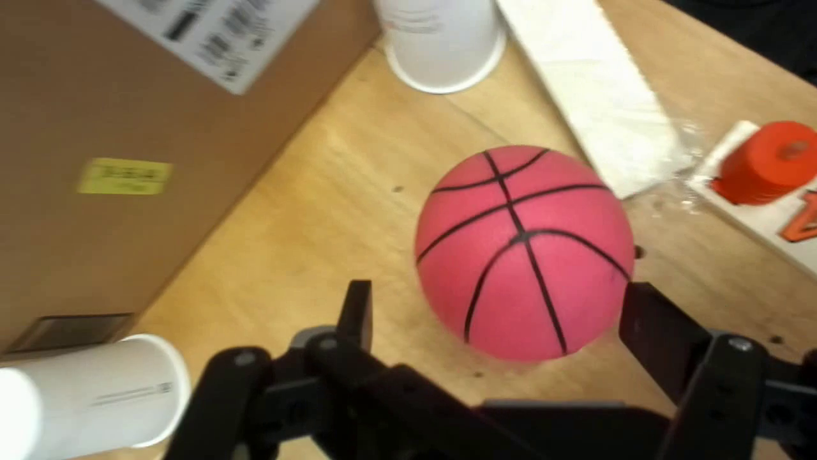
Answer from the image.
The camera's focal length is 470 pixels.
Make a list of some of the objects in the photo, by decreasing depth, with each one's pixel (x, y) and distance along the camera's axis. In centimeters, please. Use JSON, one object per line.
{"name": "white paper cup", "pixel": [135, 390], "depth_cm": 32.9}
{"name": "white board", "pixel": [620, 125], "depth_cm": 30.8}
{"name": "white paper cup", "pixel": [438, 46], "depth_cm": 30.6}
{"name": "clear plastic wrapper", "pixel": [673, 197], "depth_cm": 30.3}
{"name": "white board", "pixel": [787, 224], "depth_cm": 28.0}
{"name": "brown cardboard box", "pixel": [79, 84], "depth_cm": 22.1}

